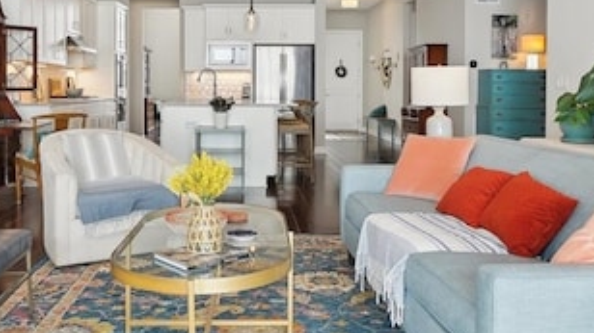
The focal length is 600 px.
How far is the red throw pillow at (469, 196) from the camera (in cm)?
293.0
